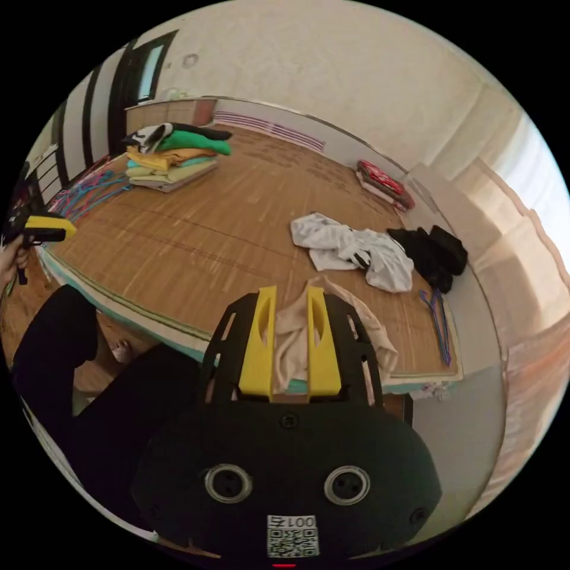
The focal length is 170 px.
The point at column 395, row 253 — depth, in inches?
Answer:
19.6 in
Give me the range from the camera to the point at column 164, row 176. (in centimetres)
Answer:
37.7 cm
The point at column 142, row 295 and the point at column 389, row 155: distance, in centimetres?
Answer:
215.8 cm
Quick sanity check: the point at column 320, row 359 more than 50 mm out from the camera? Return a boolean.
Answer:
true
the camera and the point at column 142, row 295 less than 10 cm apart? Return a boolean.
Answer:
false
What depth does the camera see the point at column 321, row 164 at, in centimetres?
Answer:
110.5 cm
